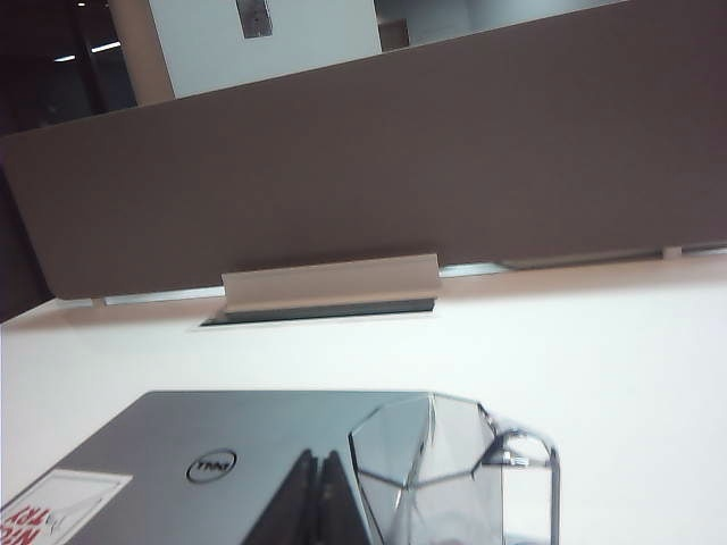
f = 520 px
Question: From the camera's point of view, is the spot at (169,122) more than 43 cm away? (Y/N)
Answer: Y.

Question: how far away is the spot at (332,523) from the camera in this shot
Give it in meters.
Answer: 0.079 m.

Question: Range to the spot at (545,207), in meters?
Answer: 0.719 m.

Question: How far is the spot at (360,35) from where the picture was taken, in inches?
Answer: 85.6 in.

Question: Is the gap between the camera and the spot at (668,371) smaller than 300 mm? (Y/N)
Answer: N.

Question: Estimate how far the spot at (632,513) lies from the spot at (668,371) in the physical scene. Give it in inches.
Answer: 7.2 in.

